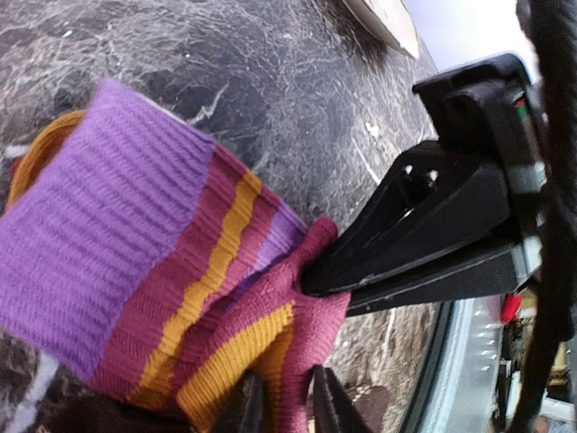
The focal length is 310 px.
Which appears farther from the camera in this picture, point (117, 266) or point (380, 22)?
point (380, 22)

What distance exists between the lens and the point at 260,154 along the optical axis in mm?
132

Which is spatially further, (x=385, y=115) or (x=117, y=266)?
(x=385, y=115)

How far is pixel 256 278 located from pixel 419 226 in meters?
0.056

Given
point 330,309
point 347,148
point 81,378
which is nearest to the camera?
point 81,378

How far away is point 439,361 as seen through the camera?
253mm

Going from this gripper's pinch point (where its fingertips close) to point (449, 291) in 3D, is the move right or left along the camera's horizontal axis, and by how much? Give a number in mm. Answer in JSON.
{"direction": "right", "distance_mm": 54}

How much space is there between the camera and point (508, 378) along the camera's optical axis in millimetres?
583

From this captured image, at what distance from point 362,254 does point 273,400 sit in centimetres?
5.5

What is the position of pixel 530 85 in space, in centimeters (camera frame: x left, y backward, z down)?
(-7.3, -6.4, -3.9)

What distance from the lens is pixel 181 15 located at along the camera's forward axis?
0.369ft

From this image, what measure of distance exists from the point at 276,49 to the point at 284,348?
14.9 centimetres

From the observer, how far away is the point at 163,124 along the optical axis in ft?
0.282

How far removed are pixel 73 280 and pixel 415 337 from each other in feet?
0.764

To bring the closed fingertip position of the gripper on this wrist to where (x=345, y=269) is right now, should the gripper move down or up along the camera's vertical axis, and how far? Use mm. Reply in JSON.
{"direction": "up", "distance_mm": 35}

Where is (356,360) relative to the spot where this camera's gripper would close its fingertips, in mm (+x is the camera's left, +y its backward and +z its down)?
(-40, -66, 27)

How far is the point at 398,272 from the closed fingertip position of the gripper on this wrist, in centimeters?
5.0

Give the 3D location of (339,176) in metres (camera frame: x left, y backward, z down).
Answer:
(-0.033, -0.174, -0.024)

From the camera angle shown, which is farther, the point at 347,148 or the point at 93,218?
the point at 347,148

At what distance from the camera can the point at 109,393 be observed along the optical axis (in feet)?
0.228

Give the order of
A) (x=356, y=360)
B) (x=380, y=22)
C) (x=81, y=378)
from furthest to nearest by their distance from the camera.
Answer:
1. (x=380, y=22)
2. (x=356, y=360)
3. (x=81, y=378)

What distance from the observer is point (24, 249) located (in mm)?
55

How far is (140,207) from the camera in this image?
80 millimetres

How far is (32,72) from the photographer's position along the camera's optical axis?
0.068 metres

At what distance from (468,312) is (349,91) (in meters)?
0.320

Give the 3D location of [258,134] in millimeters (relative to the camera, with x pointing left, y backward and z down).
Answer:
(10, -134, -37)

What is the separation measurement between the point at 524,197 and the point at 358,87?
173 mm
